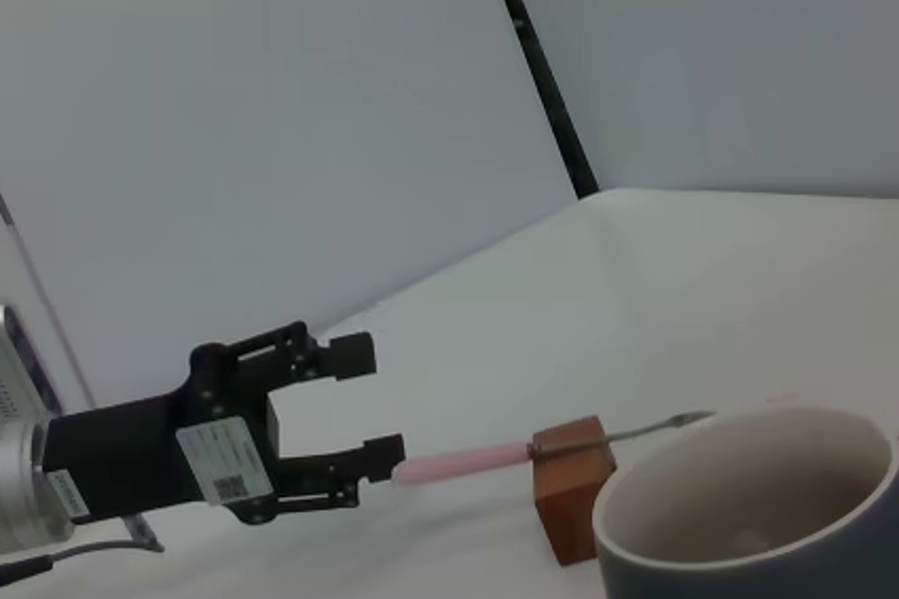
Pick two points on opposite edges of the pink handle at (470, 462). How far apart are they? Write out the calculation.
True size ≈ 6.0 cm
Edges: (394, 475), (527, 453)
Apparent size = √((527 − 394)² + (475 − 453)²) = 135 px
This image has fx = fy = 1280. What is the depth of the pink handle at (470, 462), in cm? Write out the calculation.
Distance = focal length × true size ÷ apparent size = 1280 × 6.0 ÷ 135 = 56.9 cm
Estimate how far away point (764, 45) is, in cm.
78.0
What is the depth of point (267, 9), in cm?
89.9
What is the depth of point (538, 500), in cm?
47.9
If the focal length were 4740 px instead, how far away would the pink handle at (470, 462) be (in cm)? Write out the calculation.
Distance = focal length × true size ÷ apparent size = 4740 × 6.0 ÷ 135 = 210.7 cm
